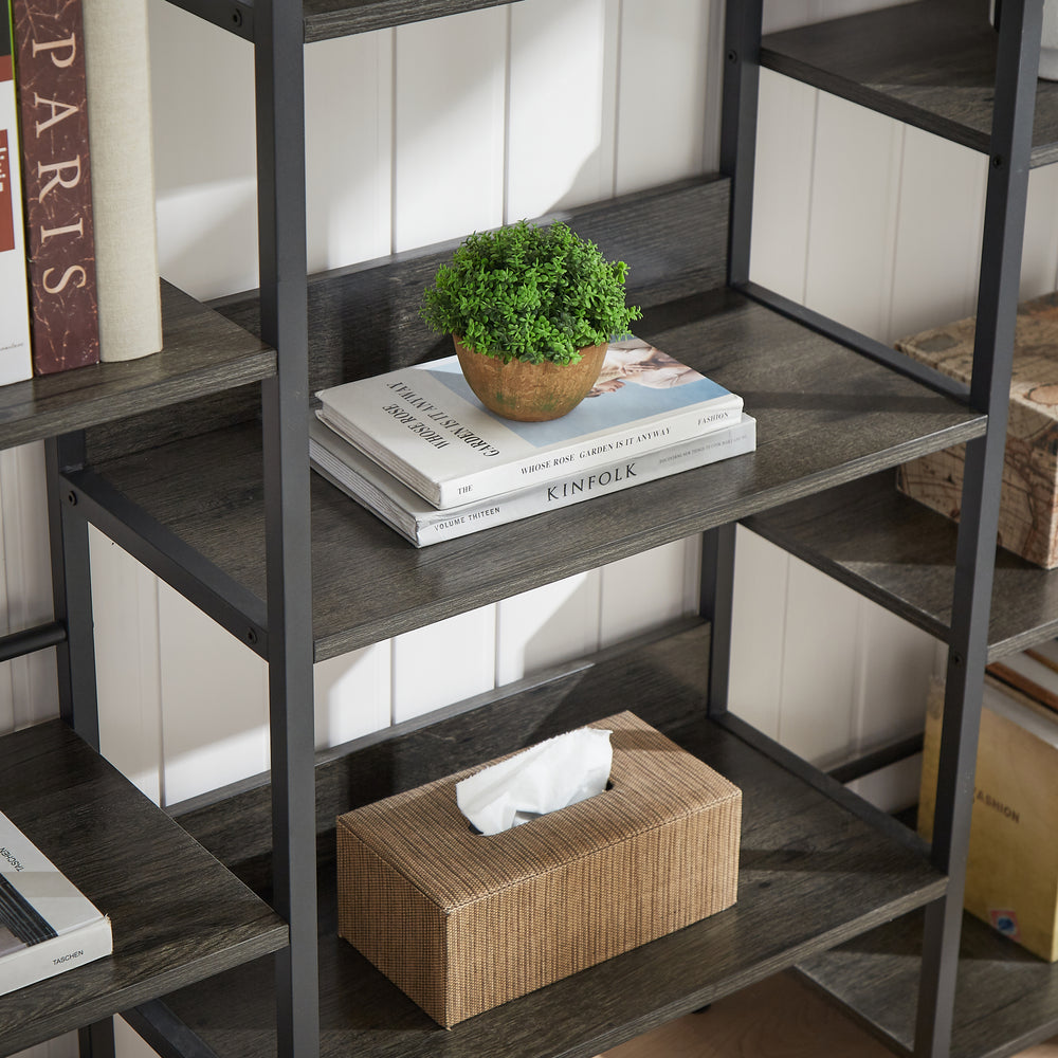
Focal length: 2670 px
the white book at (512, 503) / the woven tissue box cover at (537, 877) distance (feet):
1
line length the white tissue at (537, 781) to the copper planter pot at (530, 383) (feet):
1
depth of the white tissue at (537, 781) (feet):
6
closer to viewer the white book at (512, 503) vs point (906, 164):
white book at (512, 503)
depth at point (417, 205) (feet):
6
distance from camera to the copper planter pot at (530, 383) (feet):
6
